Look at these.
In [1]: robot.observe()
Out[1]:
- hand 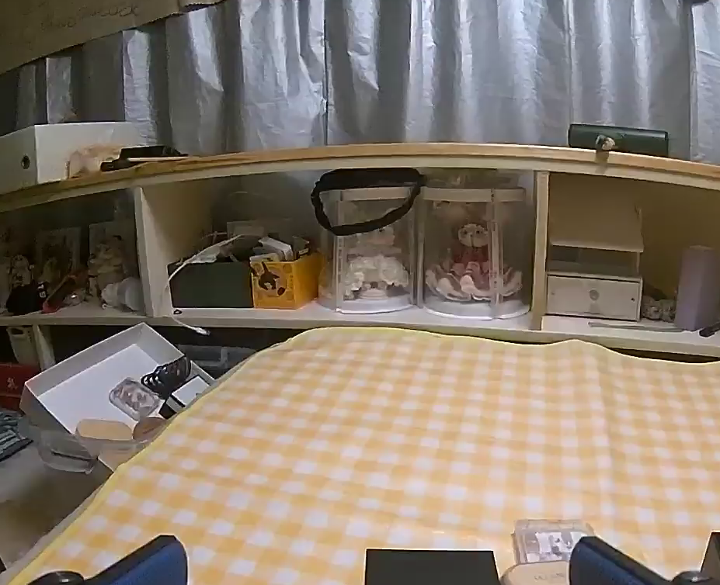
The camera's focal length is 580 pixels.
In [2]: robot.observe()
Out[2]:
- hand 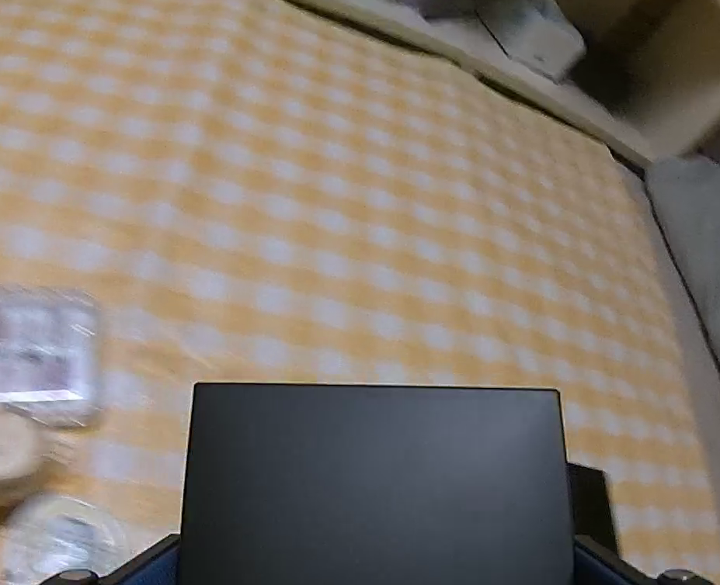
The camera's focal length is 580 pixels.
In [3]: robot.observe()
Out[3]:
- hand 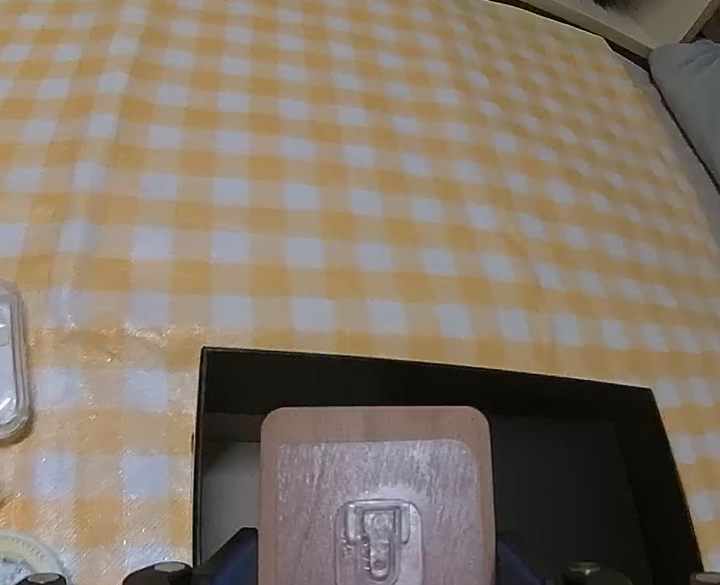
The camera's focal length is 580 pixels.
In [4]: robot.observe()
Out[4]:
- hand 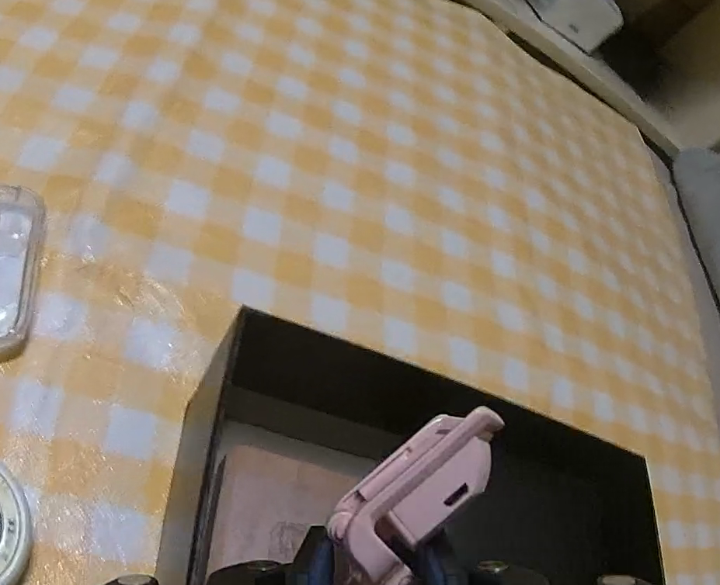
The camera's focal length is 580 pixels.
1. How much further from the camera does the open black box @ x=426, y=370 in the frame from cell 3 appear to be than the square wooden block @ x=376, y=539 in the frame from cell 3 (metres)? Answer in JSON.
{"result_m": 0.093}
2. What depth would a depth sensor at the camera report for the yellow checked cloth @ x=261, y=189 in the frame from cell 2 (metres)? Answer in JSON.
{"result_m": 0.398}
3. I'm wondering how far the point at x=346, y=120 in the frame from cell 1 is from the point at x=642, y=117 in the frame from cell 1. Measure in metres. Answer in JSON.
{"result_m": 0.610}
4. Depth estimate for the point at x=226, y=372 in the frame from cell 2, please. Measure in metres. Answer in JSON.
{"result_m": 0.308}
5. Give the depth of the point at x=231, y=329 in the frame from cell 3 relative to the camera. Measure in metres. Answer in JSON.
{"result_m": 0.261}
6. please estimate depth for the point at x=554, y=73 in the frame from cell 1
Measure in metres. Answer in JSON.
{"result_m": 1.049}
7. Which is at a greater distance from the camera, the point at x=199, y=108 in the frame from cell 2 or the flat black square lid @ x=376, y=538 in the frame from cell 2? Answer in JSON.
{"result": "point at x=199, y=108 in the frame from cell 2"}
